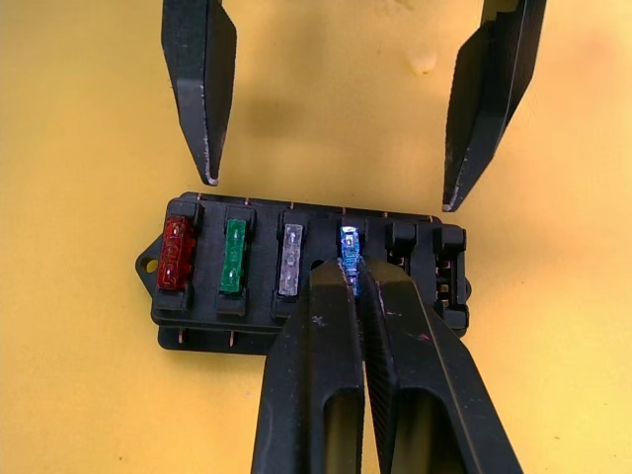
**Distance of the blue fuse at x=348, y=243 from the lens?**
11.3 centimetres.

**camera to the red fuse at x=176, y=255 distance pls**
11.1 centimetres.

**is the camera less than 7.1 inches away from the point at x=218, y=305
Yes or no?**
Yes.

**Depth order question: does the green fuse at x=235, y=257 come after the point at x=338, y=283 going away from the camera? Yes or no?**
Yes.

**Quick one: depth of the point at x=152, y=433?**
12.0 centimetres.

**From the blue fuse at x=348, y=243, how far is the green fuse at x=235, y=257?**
3.2 centimetres.

